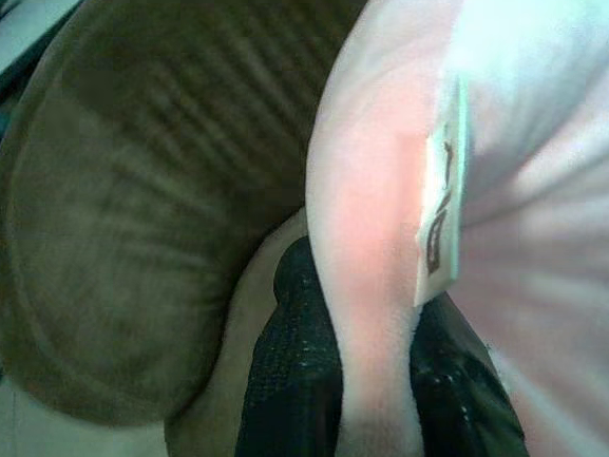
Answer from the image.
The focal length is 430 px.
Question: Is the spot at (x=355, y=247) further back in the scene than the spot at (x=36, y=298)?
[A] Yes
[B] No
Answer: B

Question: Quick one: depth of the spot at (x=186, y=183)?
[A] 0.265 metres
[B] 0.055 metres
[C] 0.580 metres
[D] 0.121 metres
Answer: C

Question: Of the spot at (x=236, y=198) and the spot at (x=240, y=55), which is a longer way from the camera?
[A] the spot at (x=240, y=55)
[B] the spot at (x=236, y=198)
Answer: B

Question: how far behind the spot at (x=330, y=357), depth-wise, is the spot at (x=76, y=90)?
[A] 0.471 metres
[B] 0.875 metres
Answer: A

